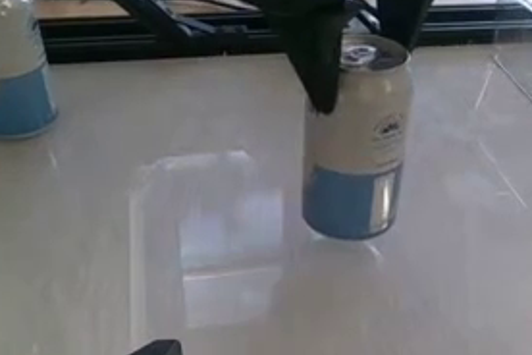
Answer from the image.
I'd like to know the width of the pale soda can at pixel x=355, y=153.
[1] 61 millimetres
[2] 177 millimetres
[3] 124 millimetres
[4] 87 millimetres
[1]
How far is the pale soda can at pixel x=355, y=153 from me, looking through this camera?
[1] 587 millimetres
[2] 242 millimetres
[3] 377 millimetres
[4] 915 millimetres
[3]
